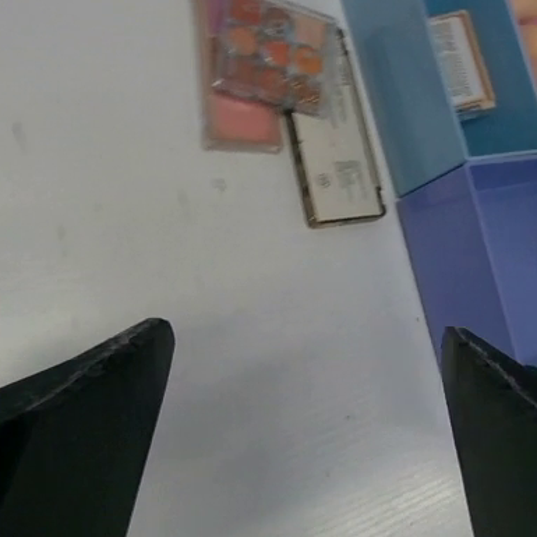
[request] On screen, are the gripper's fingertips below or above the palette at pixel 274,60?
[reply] below
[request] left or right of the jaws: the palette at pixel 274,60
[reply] left
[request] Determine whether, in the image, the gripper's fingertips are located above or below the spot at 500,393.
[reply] above
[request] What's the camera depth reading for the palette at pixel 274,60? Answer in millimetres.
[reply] 320
